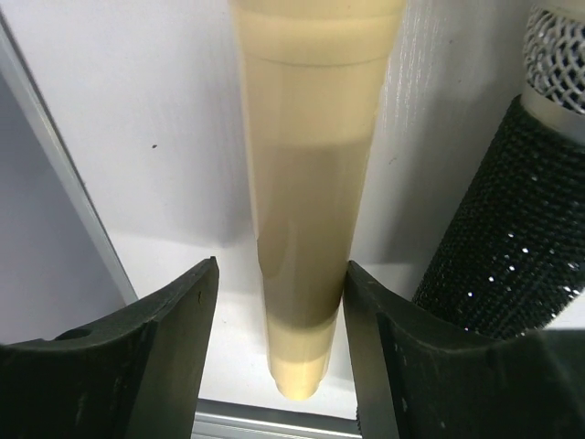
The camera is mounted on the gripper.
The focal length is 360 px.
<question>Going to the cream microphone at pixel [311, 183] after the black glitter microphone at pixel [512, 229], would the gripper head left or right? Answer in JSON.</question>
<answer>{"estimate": "left"}</answer>
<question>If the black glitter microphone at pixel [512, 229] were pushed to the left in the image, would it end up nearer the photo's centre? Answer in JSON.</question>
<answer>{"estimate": "yes"}</answer>
